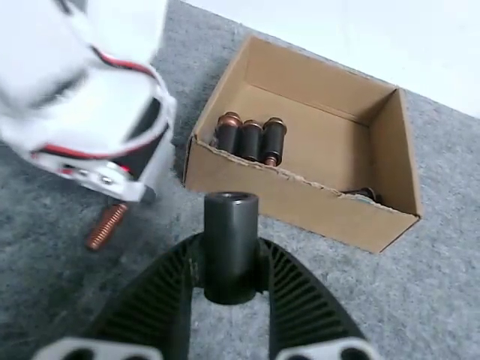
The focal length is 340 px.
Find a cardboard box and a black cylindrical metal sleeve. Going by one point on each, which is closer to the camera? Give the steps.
Cardboard box: pixel (349, 139), depth ≈ 33.3 cm
Black cylindrical metal sleeve: pixel (230, 220), depth ≈ 11.1 cm
Compare the depths: 11.1 < 33.3
Answer: black cylindrical metal sleeve
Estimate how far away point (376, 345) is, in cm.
20.5
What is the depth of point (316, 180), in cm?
28.3
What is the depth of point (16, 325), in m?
0.163
